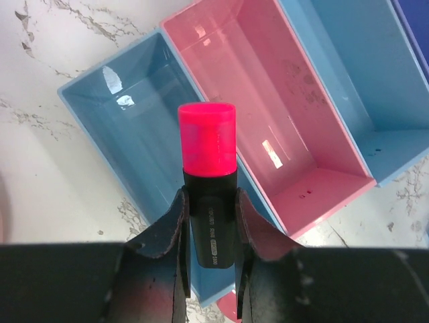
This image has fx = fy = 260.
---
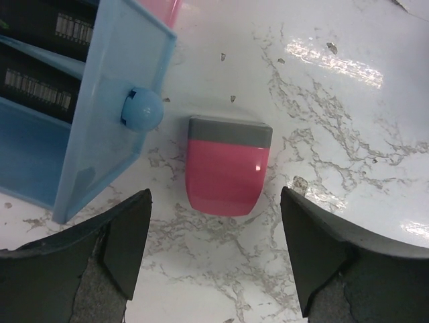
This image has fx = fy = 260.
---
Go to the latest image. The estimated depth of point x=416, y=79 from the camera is 14 centimetres.
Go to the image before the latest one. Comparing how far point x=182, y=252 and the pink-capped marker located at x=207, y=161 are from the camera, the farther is the pink-capped marker located at x=207, y=161.
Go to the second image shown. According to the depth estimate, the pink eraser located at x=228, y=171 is 14 centimetres from the camera.
